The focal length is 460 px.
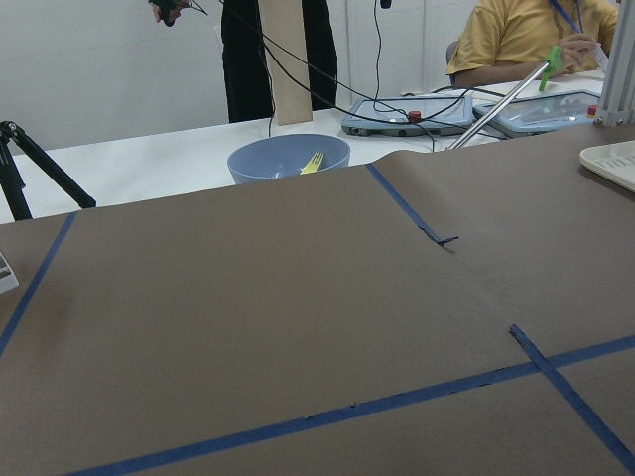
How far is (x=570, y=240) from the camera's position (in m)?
0.445

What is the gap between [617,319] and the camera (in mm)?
347

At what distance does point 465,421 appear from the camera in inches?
11.16

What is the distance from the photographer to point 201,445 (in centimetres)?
28.5

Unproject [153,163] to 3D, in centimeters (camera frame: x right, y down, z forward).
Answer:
(-37.1, -17.5, 104.0)

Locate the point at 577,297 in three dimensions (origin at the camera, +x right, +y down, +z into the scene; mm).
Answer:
(210, 46, 372)

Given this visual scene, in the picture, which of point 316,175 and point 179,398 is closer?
point 179,398

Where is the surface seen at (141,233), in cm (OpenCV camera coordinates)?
(-20.3, -0.8, 53.2)

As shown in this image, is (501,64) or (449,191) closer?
(449,191)

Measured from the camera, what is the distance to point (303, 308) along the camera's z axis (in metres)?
0.389

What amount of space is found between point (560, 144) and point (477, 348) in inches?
17.45

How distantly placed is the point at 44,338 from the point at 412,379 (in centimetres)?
30.3

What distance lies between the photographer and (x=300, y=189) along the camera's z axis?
23.44 inches

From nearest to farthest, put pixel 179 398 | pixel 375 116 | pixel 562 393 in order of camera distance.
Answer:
pixel 562 393
pixel 179 398
pixel 375 116

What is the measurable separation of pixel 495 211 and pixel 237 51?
45.34 inches

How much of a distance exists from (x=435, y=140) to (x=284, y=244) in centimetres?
63.6

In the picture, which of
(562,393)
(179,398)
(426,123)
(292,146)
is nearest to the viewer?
(562,393)

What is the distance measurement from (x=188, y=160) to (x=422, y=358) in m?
0.834

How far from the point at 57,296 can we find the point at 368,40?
229.4cm

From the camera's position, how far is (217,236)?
50.9 cm

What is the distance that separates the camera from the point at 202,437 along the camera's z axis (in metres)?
0.290

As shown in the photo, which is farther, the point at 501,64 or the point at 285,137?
the point at 501,64

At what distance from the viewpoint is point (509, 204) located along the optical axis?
0.514 m
